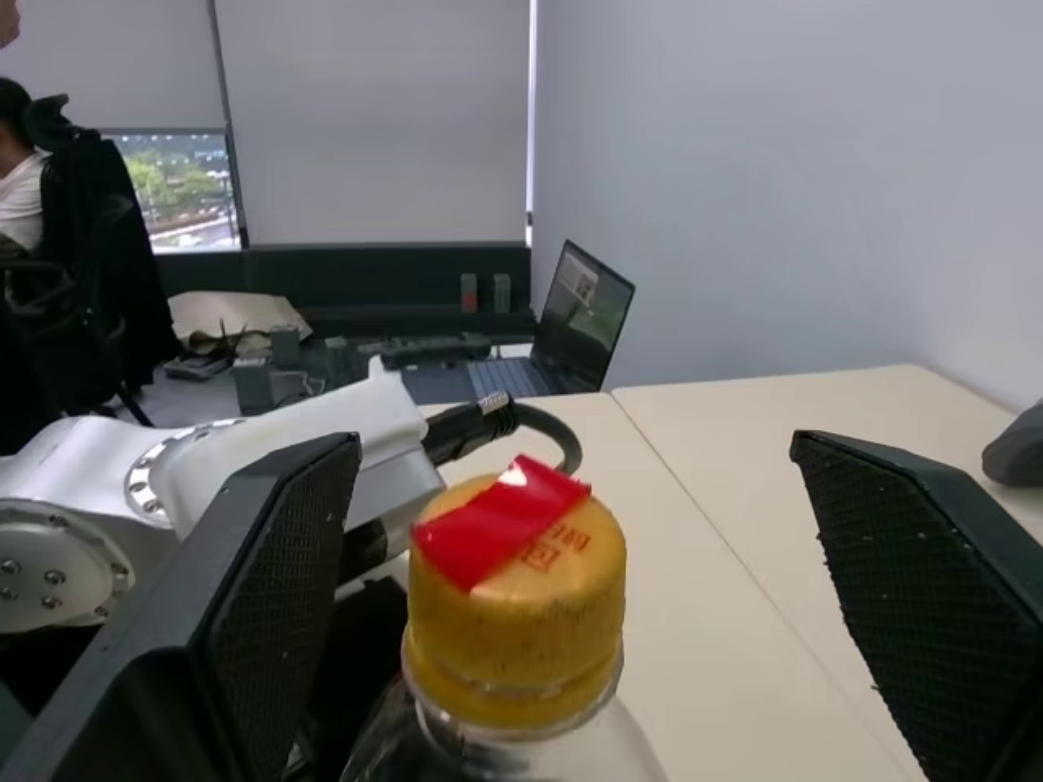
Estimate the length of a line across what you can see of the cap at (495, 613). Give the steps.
True size ≈ 2.9 cm
Opposite edges: (409, 613), (623, 613)
Apparent size = 623 - 409 = 214 px
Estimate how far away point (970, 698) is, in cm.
6.5
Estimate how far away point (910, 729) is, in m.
0.074
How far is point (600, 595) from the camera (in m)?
0.081
